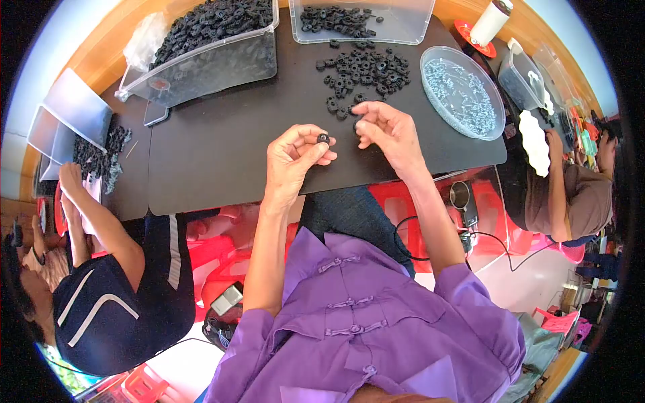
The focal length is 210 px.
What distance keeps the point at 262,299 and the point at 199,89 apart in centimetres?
39.3

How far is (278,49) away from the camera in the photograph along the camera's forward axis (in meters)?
0.360

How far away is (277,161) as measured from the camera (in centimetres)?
25.7

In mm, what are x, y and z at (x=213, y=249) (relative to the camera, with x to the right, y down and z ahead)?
(-512, 293, 930)

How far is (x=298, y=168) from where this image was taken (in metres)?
0.260

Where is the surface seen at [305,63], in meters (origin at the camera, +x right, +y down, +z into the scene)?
(-0.018, -0.262, 0.360)

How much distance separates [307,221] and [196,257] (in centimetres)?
70.3

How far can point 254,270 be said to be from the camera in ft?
0.963

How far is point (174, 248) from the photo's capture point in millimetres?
527

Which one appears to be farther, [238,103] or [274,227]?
[238,103]

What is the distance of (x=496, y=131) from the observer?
300 millimetres

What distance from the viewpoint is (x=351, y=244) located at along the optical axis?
1.372ft

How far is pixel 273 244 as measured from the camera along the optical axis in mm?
294

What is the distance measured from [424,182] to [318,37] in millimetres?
361

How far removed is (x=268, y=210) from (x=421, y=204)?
0.217 meters

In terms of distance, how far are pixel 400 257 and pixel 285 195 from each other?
31.8 centimetres

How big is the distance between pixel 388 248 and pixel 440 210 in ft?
0.606

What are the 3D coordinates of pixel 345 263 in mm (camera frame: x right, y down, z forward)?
(65, 146, 401)

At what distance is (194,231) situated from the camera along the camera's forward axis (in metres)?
0.980
